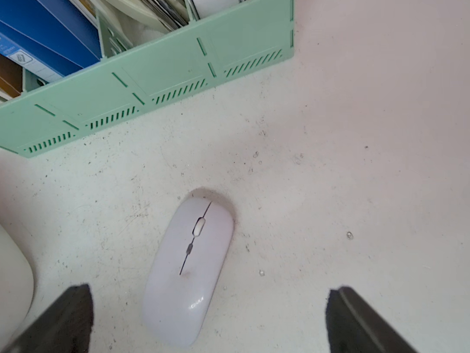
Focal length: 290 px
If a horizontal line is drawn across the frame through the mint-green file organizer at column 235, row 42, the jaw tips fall below it.
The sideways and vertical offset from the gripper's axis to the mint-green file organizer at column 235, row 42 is 2 cm right and 4 cm up.
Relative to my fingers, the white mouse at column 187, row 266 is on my left.
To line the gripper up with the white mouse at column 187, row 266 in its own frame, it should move 2 cm left and 11 cm down.
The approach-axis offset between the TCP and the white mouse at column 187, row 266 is 11 cm.
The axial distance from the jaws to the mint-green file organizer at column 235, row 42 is 21 cm.
